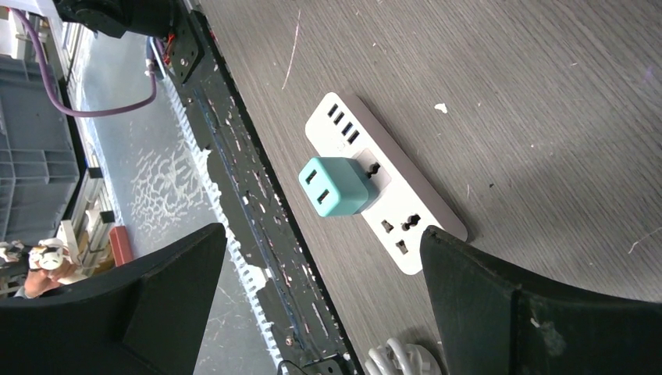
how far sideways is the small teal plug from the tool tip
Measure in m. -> Right: 0.012 metres.
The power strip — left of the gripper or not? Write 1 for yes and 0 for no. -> 0
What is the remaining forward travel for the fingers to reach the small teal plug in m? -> 0.067 metres.
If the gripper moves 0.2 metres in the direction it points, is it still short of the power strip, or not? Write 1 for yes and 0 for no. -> 0
